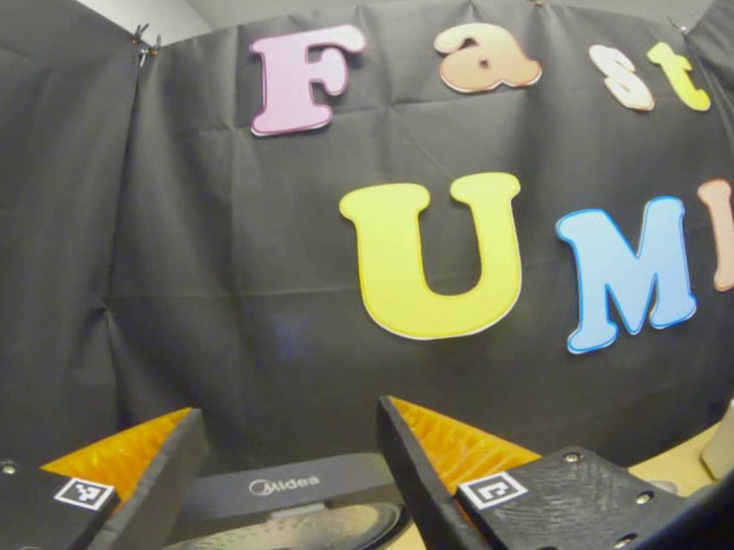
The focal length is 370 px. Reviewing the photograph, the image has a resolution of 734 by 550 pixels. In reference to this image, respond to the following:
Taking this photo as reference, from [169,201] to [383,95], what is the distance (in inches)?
21.35

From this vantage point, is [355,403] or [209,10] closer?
[355,403]

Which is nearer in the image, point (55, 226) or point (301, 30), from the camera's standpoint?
point (55, 226)

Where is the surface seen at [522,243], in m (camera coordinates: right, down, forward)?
(0.302, -0.057, 0.662)

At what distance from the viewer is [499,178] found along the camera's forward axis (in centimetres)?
67.8

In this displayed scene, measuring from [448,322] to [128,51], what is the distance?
1204 millimetres

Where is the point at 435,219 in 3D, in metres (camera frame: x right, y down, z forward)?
(0.133, -0.114, 0.680)

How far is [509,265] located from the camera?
65.9 cm

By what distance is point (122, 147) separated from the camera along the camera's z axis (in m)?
0.696

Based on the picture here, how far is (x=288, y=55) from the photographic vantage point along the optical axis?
75.0 centimetres

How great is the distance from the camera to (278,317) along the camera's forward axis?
0.655 meters

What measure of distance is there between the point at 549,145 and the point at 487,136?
0.475 feet

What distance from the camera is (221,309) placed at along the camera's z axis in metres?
0.651

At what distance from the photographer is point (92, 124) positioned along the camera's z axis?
0.621 meters

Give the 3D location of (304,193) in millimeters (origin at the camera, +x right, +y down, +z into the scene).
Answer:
(-119, -179, 687)

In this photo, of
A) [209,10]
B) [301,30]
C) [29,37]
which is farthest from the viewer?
[209,10]

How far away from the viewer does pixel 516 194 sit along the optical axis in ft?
2.205

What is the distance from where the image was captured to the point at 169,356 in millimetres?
628

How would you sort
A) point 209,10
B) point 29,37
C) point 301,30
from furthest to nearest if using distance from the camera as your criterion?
point 209,10 > point 301,30 > point 29,37

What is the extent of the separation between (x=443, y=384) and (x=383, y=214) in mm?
377

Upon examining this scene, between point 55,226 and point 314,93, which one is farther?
point 314,93

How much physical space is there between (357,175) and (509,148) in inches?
13.03

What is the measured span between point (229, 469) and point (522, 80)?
1160 mm
